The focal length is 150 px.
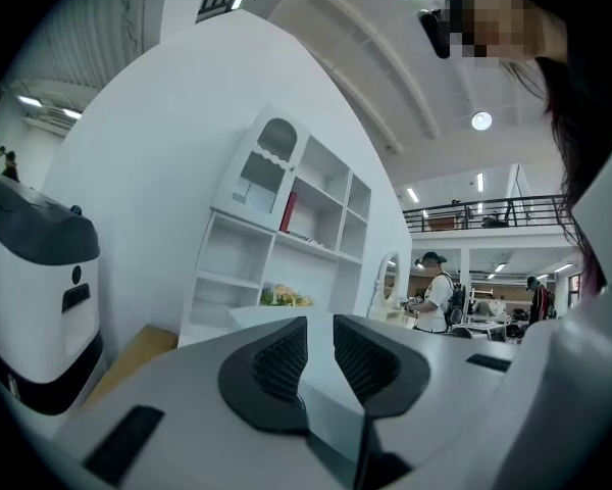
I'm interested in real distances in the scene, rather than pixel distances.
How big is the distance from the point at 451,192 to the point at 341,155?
15.433 ft

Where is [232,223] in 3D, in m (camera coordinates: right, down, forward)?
(-0.322, -0.095, 0.638)

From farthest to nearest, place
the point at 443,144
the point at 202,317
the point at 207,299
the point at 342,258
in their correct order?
1. the point at 443,144
2. the point at 342,258
3. the point at 207,299
4. the point at 202,317

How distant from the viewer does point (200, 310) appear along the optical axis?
604 millimetres

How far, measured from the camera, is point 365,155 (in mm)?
1582

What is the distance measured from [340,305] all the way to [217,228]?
3.198 ft

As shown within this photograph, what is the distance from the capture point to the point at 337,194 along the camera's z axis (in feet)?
3.407

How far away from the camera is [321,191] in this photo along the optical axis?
85.5 cm

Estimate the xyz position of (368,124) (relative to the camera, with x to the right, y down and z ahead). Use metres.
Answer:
(1.675, -3.341, 3.391)

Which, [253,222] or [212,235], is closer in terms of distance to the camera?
[253,222]

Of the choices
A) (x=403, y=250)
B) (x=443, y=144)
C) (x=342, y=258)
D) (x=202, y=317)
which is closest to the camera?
(x=202, y=317)

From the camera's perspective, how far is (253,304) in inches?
25.65

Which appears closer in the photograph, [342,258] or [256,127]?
[256,127]

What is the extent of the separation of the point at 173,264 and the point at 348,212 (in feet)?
3.438

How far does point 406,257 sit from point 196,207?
274.0cm

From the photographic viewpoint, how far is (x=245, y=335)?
0.272ft

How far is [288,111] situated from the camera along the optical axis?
0.962 m

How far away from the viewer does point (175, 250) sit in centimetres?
61.7

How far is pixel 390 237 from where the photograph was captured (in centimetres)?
186.4

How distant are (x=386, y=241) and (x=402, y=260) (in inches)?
24.60

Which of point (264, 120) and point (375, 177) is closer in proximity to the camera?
point (264, 120)

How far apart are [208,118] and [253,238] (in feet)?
2.511

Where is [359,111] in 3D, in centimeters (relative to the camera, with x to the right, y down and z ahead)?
(135.9, -353.3, 317.2)
